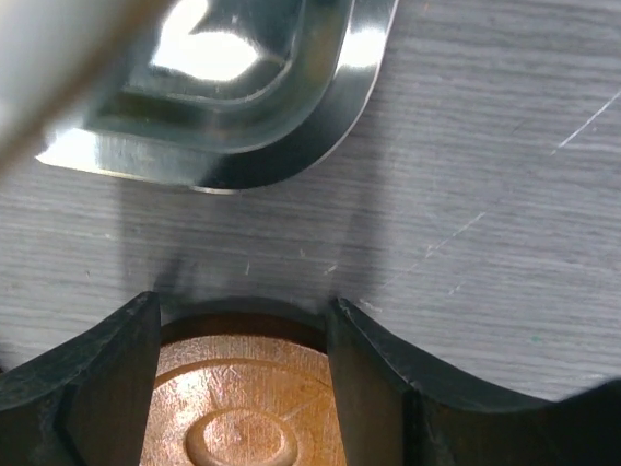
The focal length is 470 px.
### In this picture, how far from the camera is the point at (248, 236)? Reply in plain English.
Estimated at 0.14 m.

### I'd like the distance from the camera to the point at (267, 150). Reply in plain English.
I'd estimate 0.12 m.

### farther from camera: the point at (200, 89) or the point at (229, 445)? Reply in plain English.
The farther one is the point at (229, 445).

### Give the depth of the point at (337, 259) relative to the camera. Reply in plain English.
The depth is 0.14 m.

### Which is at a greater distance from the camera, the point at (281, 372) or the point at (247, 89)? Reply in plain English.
The point at (281, 372) is deeper.

